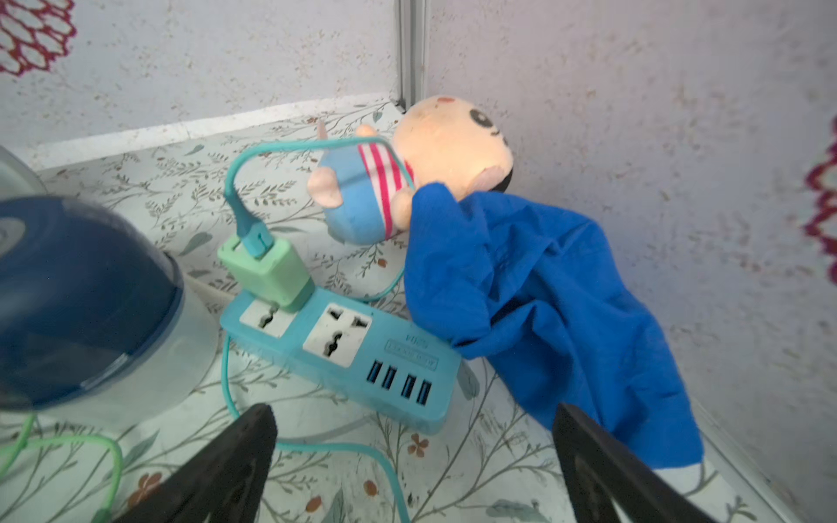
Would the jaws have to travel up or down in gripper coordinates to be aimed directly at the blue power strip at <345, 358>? It's down in the gripper's frame.
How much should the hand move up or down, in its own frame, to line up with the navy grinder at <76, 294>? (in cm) Estimate: 1.9 cm up.
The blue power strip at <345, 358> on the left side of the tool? yes
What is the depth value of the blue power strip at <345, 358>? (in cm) It's roughly 17.9 cm from the lens.
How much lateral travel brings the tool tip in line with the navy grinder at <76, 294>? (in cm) Should be 14.5 cm left.
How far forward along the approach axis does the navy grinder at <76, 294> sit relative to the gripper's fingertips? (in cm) Roughly 4.1 cm ahead of the tips.
